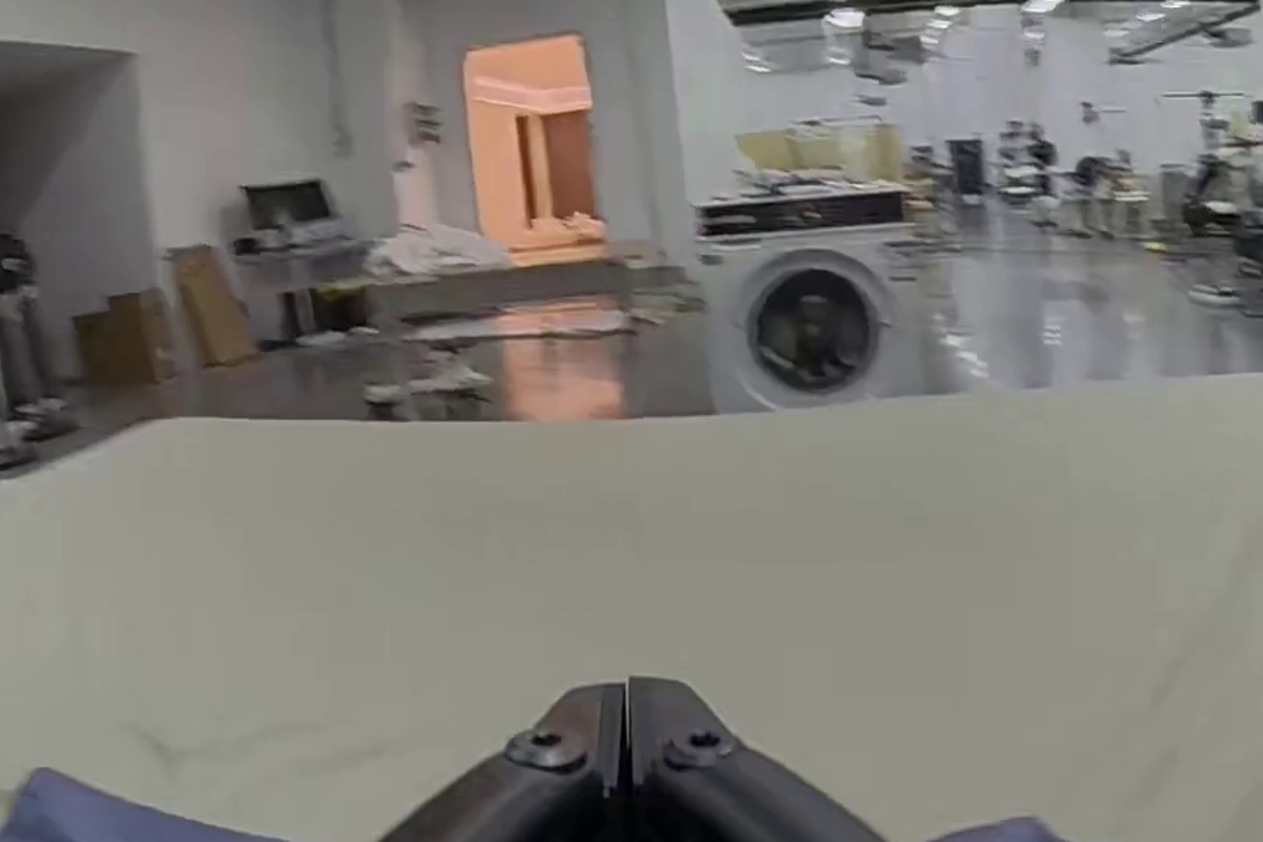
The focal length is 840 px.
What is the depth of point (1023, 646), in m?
0.52
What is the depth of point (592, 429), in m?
1.21
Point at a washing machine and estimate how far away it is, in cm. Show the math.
Position in the image: (814, 321)
Endpoints: (706, 307), (917, 284)
Size in the image = √((917 - 706)² + (307 - 284)²) = 212 px
Actual size ≈ 58.9 cm
Depth = focal length · actual size / size in the image = 840 · 58.9 / 212 = 233.4 cm
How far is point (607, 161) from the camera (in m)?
7.37
